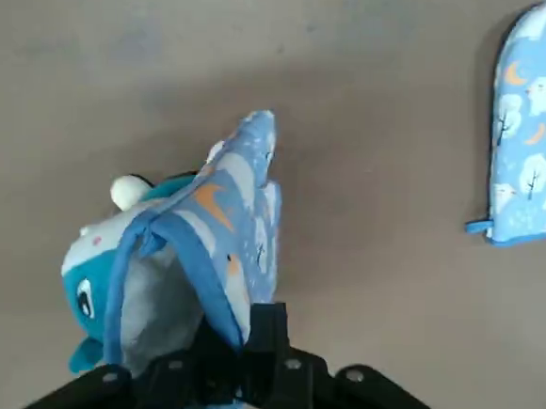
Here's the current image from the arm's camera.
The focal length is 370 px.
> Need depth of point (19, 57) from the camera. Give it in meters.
Depth: 0.314 meters.
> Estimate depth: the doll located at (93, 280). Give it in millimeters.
Somewhere near 229 millimeters.
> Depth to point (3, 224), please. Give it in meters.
That's 0.373 meters.
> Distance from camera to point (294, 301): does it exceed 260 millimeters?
yes
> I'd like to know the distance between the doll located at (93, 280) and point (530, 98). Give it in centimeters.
I get 42.5 centimeters.
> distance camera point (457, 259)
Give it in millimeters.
464 millimeters.
